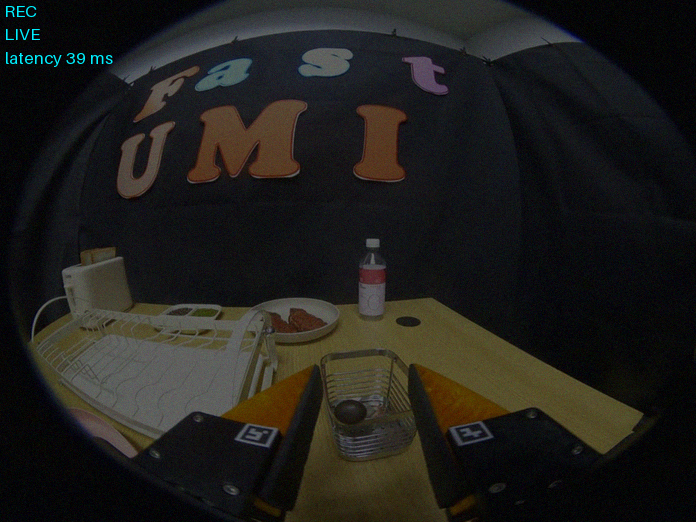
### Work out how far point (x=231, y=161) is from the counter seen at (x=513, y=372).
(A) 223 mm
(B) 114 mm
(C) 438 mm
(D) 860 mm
(D) 860 mm

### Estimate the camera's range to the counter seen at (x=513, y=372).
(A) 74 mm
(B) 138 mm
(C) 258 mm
(C) 258 mm

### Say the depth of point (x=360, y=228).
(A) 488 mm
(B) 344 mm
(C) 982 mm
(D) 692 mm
(D) 692 mm

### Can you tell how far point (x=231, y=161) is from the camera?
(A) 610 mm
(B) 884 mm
(A) 610 mm

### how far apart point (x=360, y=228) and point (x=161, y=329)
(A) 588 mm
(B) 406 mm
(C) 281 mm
(A) 588 mm

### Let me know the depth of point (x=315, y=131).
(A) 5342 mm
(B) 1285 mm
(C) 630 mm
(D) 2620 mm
(C) 630 mm

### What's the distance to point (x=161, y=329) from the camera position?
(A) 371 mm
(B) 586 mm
(A) 371 mm

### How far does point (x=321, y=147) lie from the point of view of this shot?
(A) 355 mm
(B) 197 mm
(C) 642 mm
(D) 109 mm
(C) 642 mm

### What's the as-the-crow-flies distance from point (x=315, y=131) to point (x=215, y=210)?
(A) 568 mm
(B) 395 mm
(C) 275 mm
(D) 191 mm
(B) 395 mm

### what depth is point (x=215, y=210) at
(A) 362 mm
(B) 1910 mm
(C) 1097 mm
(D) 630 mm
(D) 630 mm

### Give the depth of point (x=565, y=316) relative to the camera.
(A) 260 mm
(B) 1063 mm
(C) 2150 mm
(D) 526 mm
(D) 526 mm

